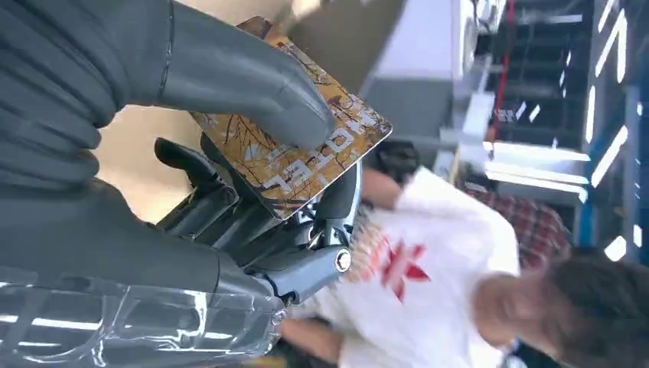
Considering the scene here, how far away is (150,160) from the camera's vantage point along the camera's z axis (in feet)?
1.293

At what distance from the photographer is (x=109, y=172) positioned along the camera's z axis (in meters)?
0.357
